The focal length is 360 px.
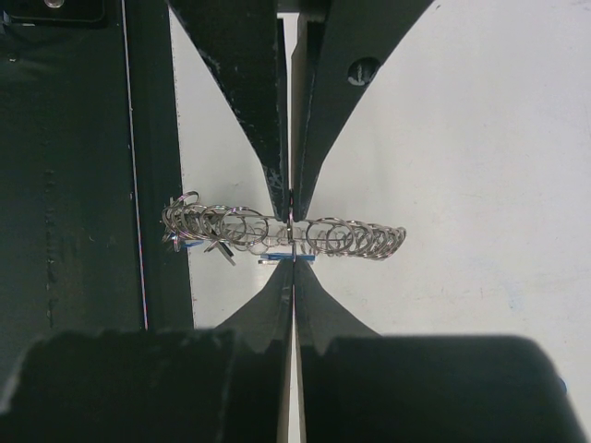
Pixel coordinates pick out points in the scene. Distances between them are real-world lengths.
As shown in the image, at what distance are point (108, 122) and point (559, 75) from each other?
1.533 feet

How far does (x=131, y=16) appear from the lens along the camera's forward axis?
30.0 centimetres

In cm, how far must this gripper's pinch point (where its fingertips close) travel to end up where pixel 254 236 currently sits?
4.6

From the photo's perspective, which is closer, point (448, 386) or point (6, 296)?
point (448, 386)

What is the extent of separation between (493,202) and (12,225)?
41.7cm

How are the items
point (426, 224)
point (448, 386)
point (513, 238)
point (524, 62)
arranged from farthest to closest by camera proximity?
point (524, 62) > point (513, 238) > point (426, 224) > point (448, 386)

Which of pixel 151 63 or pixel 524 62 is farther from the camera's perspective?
pixel 524 62

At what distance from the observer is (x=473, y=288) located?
34.4 cm

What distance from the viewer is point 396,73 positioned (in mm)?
352

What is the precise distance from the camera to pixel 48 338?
254 millimetres

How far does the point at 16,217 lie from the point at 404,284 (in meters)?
0.314

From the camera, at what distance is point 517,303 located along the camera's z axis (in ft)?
1.160

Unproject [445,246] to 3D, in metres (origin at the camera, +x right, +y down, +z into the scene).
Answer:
(0.142, 0.020, 0.342)

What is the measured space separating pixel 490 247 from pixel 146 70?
1.166ft

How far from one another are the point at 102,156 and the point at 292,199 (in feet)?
0.671

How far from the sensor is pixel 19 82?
0.881 ft

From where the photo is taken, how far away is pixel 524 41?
39.5 cm

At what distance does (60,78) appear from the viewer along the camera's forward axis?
0.905ft

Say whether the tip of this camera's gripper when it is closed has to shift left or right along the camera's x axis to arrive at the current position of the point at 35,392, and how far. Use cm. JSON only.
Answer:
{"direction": "left", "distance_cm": 2.1}

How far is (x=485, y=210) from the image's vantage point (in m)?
0.357

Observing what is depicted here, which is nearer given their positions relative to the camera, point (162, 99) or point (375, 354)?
point (375, 354)

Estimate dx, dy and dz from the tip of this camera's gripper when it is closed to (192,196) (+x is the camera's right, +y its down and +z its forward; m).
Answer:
(-0.083, -0.042, 0.144)

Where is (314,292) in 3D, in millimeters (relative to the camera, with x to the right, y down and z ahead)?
(5, 20, 107)

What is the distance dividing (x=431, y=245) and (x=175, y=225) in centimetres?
24.1

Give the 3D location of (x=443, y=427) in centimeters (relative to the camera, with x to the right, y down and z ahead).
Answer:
(1.2, 1.6, 2.9)

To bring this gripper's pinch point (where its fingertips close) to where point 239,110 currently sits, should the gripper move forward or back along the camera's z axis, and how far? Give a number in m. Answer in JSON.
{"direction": "back", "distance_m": 0.053}

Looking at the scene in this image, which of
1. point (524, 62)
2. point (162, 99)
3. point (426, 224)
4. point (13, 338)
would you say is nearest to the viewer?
point (13, 338)
